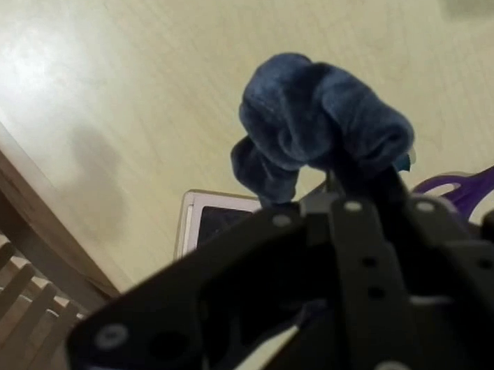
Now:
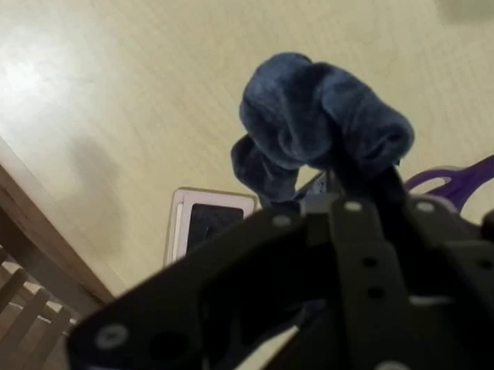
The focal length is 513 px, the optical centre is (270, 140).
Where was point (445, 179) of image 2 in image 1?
[455, 185]
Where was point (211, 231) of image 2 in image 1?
[217, 233]
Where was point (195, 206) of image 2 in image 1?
[205, 209]
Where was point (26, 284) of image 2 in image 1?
[34, 279]
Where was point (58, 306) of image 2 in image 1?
[65, 301]
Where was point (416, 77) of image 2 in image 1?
[428, 82]
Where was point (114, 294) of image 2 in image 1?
[123, 292]
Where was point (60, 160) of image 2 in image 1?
[71, 161]
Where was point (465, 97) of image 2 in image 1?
[476, 103]
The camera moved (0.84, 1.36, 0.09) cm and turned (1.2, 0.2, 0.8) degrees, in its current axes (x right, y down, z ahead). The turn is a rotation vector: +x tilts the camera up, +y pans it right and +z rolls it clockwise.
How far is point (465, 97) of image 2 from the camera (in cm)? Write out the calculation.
Same point in image 1: (476, 103)
Lens distortion: small
Corrected for the turn = (476, 103) rotated by (-1.2, -0.2, -0.8) degrees = (473, 111)
Parallax in y = 111 - 97 = 14 px
Pixels from centre = 111 - 140 = -29 px
Depth = (focal length * move down - pixels from centre * move ahead) / parallax = (513 * 1.36 - (-29) * 0.09) / 14 = (697.68 - (-2.61)) / 14 = 700.29 / 14 = 50.0 cm
